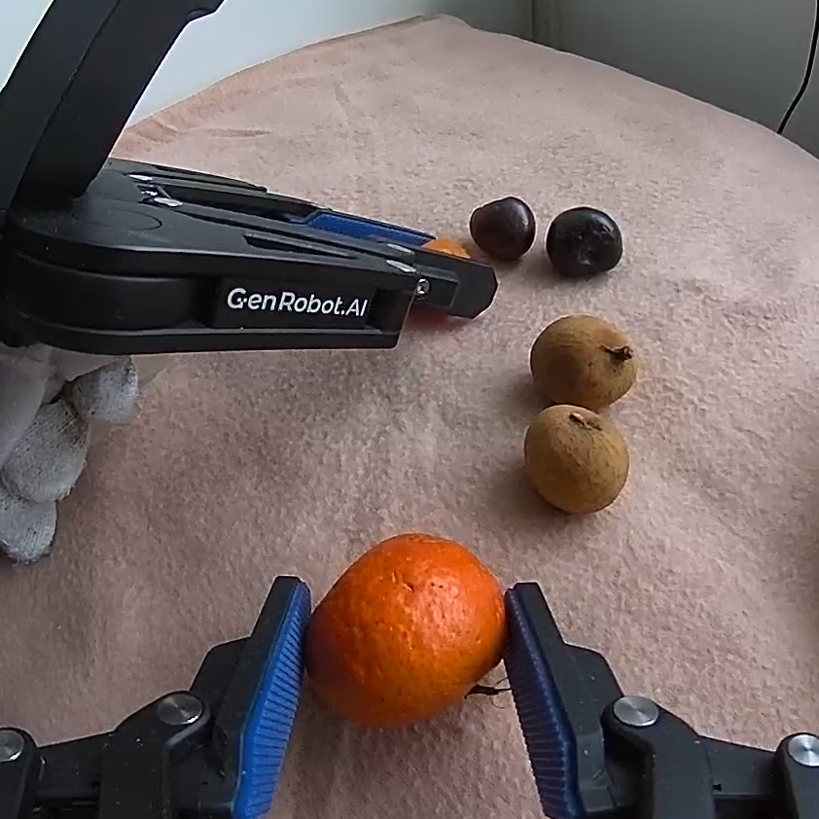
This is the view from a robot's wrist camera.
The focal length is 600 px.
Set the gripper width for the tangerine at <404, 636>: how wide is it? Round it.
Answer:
~4 centimeters
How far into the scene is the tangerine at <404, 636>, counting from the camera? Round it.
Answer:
~10 centimeters
